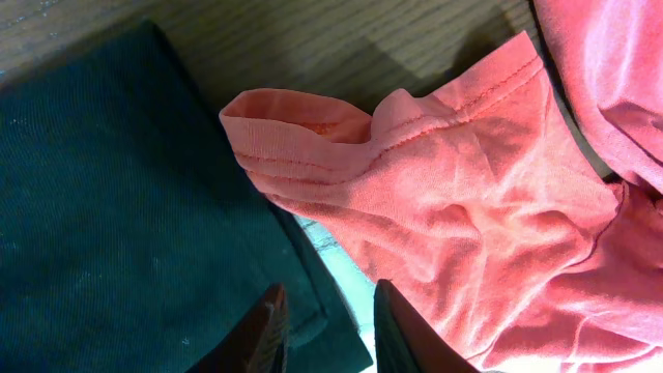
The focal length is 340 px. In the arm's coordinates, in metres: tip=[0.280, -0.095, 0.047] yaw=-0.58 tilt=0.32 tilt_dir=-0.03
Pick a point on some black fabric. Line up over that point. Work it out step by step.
Black fabric: pixel (148, 245)
Spot straight below the gripper: (292, 231)
Offset right in the picture: about -0.059 m
Offset up in the picture: about 0.000 m
Picture right, in the arm's axes = (cos(yaw), sin(yaw)) = (cos(-0.58), sin(-0.58)) = (0.836, -0.548)
Picture up, in the arm's axes = (-sin(yaw), cos(yaw)) = (0.548, 0.836)
Move = offset right * picture right + offset up * picture up = -0.059 * (0.836, -0.548) + 0.000 * (0.548, 0.836) = (-0.049, 0.032) m
Target = tip + move = (0.280, -0.095) + (-0.049, 0.032) = (0.231, -0.063) m
Length of the move = sqrt((-0.049)^2 + 0.032^2) = 0.059 m
Lined up already (within 0.02 m)? 0.059 >= 0.02, so no
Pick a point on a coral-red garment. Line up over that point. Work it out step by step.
Coral-red garment: pixel (452, 188)
Spot straight below the gripper: (292, 231)
Offset right in the picture: about 0.056 m
Offset up in the picture: about 0.025 m
Picture right, in the arm's axes = (cos(yaw), sin(yaw)) = (cos(-0.58), sin(-0.58)) = (0.836, -0.548)
Picture up, in the arm's axes = (-sin(yaw), cos(yaw)) = (0.548, 0.836)
Move = offset right * picture right + offset up * picture up = 0.056 * (0.836, -0.548) + 0.025 * (0.548, 0.836) = (0.061, -0.010) m
Target = tip + move = (0.280, -0.095) + (0.061, -0.010) = (0.341, -0.105) m
Length of the move = sqrt(0.061^2 + (-0.010)^2) = 0.062 m
Lined up already (within 0.02 m)? 0.062 >= 0.02, so no
